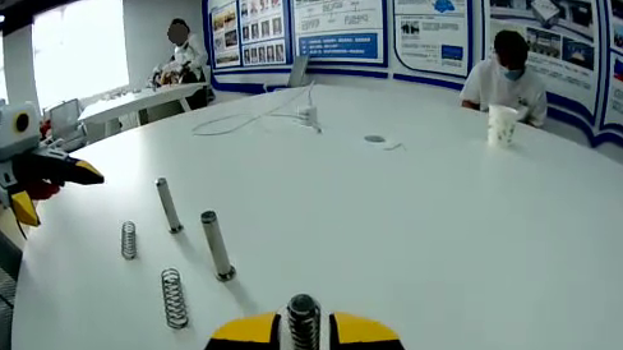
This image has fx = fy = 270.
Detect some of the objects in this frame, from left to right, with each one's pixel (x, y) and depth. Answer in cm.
silver metal pin: [175, 226]; 25.3 cm
silver metal pin: [225, 271]; 19.6 cm
gray mesh chair: [299, 77]; 263.7 cm
white power strip: [308, 115]; 55.8 cm
white paper cup: [502, 119]; 42.8 cm

